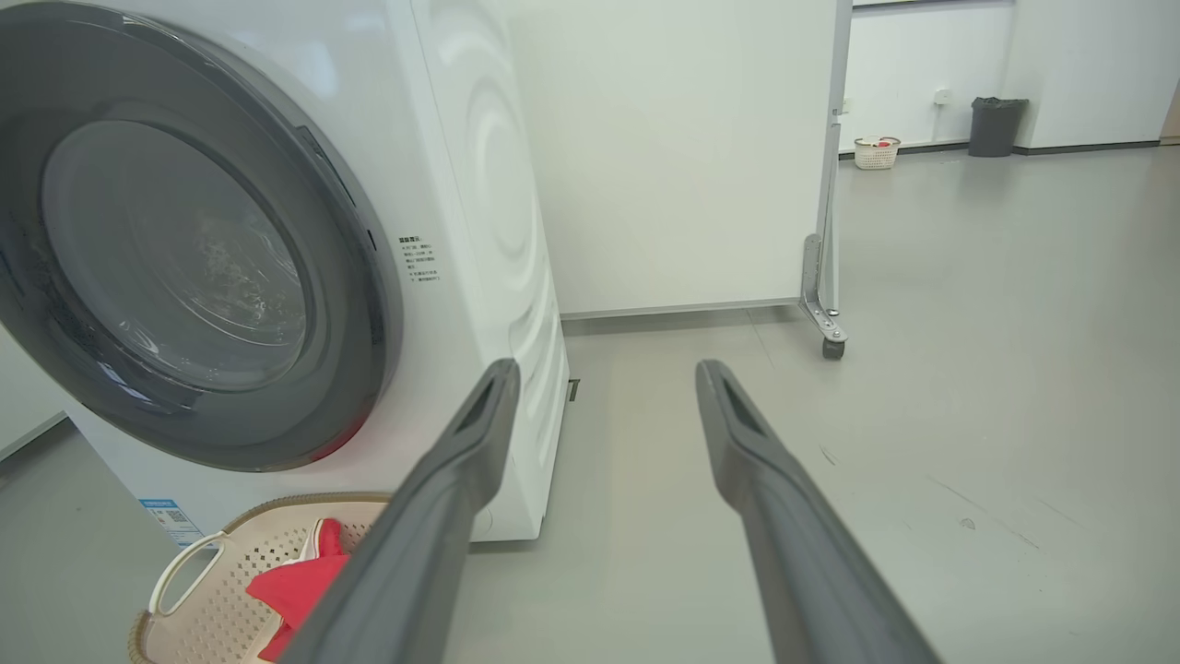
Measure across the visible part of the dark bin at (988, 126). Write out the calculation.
Real size ≈ 26.3 cm
Endpoints: (971, 125), (1017, 129)
Apparent size = √((1017 - 971)² + (129 - 125)²) = 46 px
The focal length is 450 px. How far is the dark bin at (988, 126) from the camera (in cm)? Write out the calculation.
Depth = focal length · real size / apparent size = 450 · 26.3 / 46 = 257.3 cm
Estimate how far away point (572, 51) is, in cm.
87.7
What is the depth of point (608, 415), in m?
0.927
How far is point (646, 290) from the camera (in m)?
1.113
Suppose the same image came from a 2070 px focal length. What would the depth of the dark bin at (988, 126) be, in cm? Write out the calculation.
Depth = focal length · real size / apparent size = 2070 · 26.3 / 46 = 1183.5 cm
